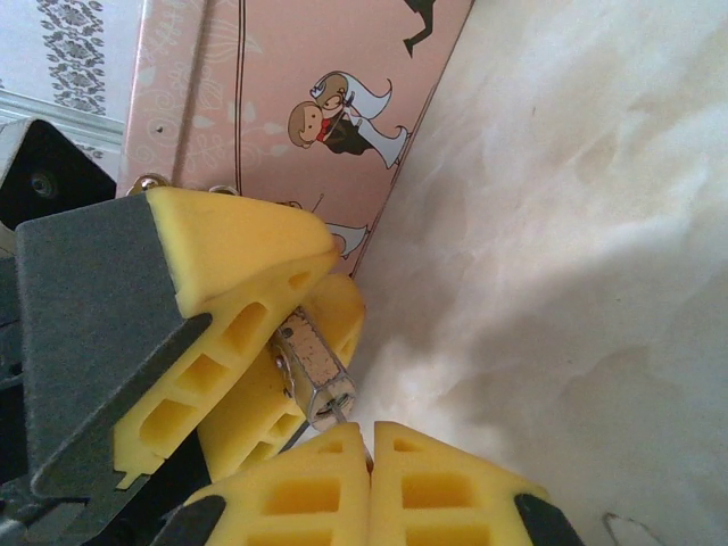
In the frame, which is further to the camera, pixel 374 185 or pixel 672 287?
pixel 374 185

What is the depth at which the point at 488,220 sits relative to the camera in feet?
0.367

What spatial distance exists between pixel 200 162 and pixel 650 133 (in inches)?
4.34

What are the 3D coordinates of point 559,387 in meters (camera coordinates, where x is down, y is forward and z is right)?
(0.021, 0.086, 0.038)

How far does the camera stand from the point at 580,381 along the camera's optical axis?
0.271 ft

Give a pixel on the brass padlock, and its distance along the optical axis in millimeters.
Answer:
(309, 355), 103 millimeters

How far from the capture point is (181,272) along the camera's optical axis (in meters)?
0.079

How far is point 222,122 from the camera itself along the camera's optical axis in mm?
125

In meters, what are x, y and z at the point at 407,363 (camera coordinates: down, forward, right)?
(0.026, 0.134, 0.013)

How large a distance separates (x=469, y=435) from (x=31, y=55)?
2.594 ft

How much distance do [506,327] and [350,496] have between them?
5.5 centimetres

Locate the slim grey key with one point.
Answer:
(342,416)

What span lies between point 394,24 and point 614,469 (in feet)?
0.400

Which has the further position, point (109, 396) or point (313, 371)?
point (313, 371)

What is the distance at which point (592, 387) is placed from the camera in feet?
0.263

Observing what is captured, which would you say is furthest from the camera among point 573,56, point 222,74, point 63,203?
point 63,203

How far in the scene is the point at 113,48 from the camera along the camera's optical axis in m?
0.608

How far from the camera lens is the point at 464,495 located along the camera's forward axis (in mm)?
70

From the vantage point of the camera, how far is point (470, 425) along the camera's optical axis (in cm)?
10.7
